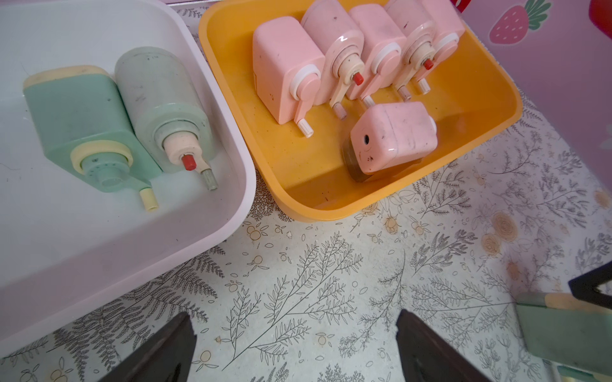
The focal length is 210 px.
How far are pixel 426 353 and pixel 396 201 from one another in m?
0.211

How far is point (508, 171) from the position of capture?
1.037 feet

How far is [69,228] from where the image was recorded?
19.6 centimetres

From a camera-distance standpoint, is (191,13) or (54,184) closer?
(54,184)

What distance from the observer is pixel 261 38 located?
0.686 ft

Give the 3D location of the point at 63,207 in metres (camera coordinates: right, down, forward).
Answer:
(-0.220, 0.008, 0.200)

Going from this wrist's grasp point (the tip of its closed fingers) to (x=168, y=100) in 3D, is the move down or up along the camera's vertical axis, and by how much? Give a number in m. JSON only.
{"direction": "up", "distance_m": 0.118}

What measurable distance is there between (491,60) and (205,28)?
0.353 metres

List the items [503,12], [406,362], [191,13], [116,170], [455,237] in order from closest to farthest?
[406,362]
[116,170]
[455,237]
[191,13]
[503,12]

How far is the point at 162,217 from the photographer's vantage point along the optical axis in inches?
8.36

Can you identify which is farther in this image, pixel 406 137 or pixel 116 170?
pixel 406 137

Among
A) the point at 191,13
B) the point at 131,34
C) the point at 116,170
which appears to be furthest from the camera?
the point at 191,13

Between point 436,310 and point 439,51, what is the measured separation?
0.288m

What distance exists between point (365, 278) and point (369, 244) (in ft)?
0.116

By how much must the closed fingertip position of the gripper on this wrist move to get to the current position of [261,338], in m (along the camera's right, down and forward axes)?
(-0.034, 0.071, 0.102)

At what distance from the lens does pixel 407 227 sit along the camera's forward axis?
0.258 meters

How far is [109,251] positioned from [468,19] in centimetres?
76.7

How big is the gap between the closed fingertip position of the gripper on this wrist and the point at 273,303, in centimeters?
12.4

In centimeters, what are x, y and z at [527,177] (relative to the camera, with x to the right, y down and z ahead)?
(34.3, -2.9, 31.9)

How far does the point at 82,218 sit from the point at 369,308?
29.1cm

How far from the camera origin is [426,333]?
0.255 ft

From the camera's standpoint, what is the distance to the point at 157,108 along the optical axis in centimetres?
15.5

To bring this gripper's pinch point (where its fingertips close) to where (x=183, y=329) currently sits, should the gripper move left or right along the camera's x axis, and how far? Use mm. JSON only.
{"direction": "left", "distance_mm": 47}

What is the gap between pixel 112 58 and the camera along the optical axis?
0.229 m

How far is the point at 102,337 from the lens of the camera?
178mm

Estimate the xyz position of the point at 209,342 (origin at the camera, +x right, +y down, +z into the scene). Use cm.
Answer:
(-7.8, 12.0, 18.9)

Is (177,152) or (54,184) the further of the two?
(54,184)
